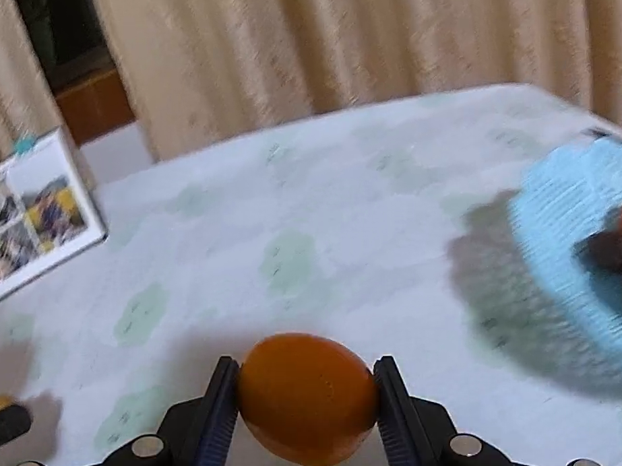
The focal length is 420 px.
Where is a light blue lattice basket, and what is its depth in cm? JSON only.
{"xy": [571, 195], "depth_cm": 23.4}
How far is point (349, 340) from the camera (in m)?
0.23
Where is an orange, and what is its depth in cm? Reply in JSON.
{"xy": [308, 396], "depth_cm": 10.3}
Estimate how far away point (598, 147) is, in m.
0.23
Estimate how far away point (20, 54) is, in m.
0.56
